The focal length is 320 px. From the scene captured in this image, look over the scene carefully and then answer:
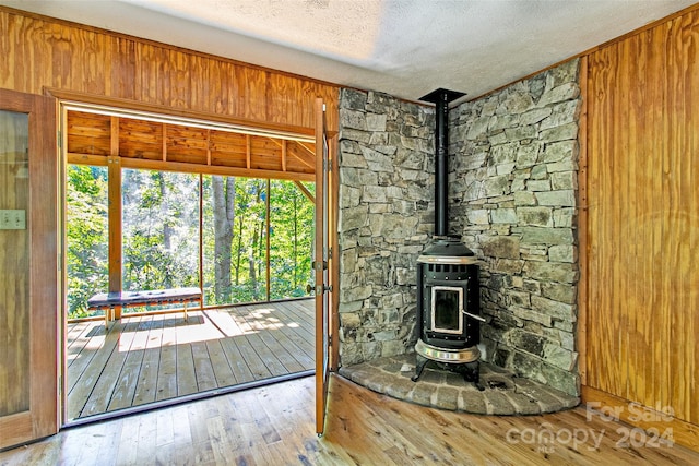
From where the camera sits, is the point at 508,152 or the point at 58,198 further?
the point at 508,152

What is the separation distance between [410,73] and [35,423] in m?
3.61

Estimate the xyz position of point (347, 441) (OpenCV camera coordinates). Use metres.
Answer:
(-0.01, 1.30, 2.03)

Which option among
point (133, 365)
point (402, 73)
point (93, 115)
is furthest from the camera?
point (93, 115)

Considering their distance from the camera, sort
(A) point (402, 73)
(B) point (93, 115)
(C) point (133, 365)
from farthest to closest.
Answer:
(B) point (93, 115) > (C) point (133, 365) > (A) point (402, 73)

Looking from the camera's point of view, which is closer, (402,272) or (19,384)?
(19,384)

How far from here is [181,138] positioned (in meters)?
5.55

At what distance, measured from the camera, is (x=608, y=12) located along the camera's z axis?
1.96 meters

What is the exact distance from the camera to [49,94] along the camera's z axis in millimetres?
2068

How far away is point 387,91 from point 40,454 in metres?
3.63

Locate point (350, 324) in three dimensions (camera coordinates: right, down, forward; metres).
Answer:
(0.01, 0.87, 3.06)

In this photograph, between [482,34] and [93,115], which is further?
[93,115]

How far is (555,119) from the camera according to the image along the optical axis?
102 inches

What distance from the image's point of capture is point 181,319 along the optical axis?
520 cm

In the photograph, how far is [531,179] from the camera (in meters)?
2.76

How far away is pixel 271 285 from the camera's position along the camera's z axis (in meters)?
6.83

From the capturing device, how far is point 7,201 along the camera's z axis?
6.60ft

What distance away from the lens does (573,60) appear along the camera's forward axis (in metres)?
2.47

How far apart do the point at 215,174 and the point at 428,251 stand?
4.41 metres

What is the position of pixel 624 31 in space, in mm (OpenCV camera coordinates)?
(1814, -1335, 2145)

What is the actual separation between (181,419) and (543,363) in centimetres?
279

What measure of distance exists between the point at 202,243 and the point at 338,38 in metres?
4.70

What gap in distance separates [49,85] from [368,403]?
307 centimetres
